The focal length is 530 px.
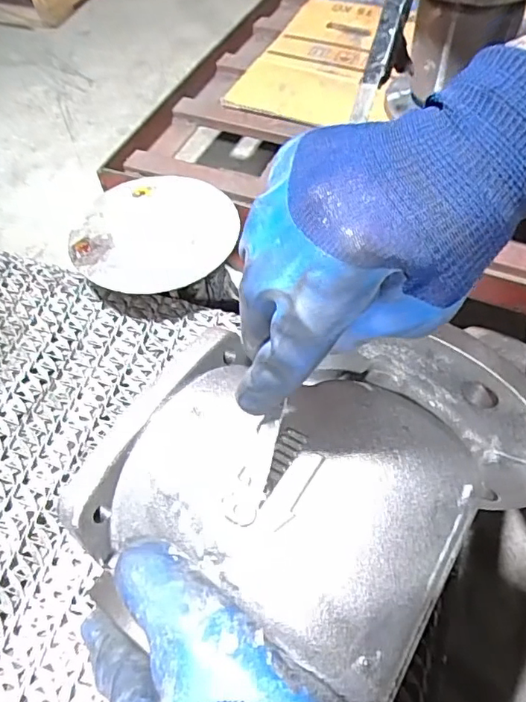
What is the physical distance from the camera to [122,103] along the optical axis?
3.662 ft

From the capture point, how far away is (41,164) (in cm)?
100.9

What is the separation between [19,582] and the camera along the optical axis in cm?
38.9

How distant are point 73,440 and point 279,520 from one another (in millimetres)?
269

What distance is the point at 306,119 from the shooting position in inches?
33.00

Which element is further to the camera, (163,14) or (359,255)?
(163,14)

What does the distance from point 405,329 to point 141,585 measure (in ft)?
0.46

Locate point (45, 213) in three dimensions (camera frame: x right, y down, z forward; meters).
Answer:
(-0.370, -0.234, 0.903)

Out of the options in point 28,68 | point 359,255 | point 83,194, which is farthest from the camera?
point 28,68

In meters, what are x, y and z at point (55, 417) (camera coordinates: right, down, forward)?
(-0.182, 0.059, 0.466)

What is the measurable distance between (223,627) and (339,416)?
0.426 feet

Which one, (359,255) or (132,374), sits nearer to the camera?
(359,255)

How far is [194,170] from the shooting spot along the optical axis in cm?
77.3

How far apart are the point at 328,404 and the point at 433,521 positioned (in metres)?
0.08

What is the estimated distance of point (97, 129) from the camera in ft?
3.48

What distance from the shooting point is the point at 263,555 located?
239 millimetres

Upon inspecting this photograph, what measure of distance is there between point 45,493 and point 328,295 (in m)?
0.34

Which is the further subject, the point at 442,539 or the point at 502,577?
the point at 502,577

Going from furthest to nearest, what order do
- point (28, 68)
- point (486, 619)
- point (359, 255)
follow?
point (28, 68), point (486, 619), point (359, 255)

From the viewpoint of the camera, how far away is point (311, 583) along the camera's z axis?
229mm

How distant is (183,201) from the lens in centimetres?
56.2

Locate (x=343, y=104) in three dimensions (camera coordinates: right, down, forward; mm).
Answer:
(129, -397, 855)

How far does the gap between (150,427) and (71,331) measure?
0.28 metres
